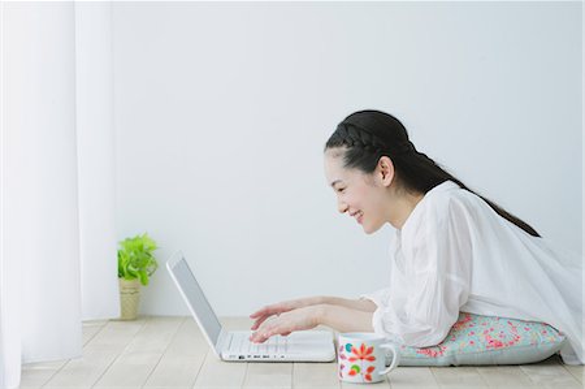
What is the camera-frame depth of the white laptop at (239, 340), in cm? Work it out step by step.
Edge pixels: (167, 270), (336, 358)
True size across the line of sight ≈ 42.6 cm
Size in the image = √((336 − 167)² + (358 − 270)²) = 191 px
Focal length ≈ 1010 px
Depth = focal length × true size ÷ size in the image = 1010 × 42.6 ÷ 191 = 225.3 cm
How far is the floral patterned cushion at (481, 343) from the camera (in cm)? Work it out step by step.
Edge pixels: (398, 348), (564, 343)
True size across the line of sight ≈ 34.7 cm
Size in the image = √((564 − 398)² + (348 − 343)²) = 166 px
Depth = focal length × true size ÷ size in the image = 1010 × 34.7 ÷ 166 = 211.1 cm
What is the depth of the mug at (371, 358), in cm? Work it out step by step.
Edge pixels: (337, 358), (398, 358)
True size across the line of sight ≈ 11.8 cm
Size in the image = 398 − 337 = 61 px
Depth = focal length × true size ÷ size in the image = 1010 × 11.8 ÷ 61 = 195.4 cm
